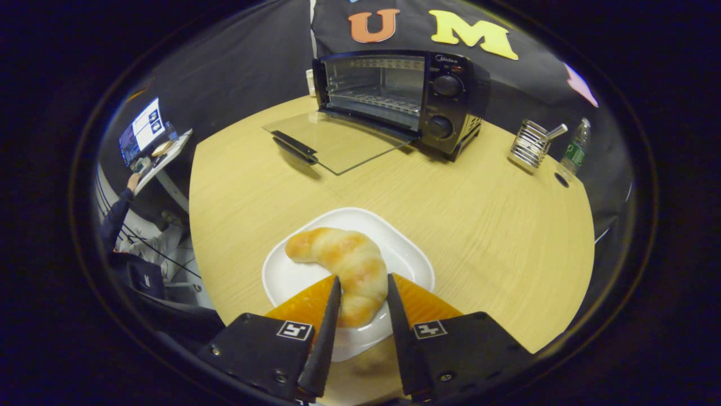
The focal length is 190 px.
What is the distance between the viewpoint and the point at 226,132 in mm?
486

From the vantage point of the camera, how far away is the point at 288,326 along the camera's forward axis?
0.207 ft

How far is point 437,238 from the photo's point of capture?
0.593 ft

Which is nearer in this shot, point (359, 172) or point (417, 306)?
point (417, 306)

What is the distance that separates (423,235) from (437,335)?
0.449ft

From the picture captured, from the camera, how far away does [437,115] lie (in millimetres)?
224

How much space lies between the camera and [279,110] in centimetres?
55.1

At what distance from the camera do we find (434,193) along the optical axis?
0.226 metres

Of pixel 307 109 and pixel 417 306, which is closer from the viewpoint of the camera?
pixel 417 306

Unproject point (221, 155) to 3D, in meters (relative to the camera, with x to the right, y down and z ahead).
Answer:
(-0.373, -0.155, 0.352)

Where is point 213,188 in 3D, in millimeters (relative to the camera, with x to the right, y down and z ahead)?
(-293, -42, 263)

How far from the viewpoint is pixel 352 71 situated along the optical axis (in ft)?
1.098

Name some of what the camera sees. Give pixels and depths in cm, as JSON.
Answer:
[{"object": "croissant", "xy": [343, 264], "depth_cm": 13.2}, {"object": "plate", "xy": [414, 265], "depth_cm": 16.2}]

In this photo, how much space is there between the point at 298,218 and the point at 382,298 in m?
0.143

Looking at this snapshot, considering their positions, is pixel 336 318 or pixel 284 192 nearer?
pixel 336 318

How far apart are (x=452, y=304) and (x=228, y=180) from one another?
0.408 meters

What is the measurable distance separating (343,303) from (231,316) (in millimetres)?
139

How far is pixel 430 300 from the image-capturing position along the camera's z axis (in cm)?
9.8
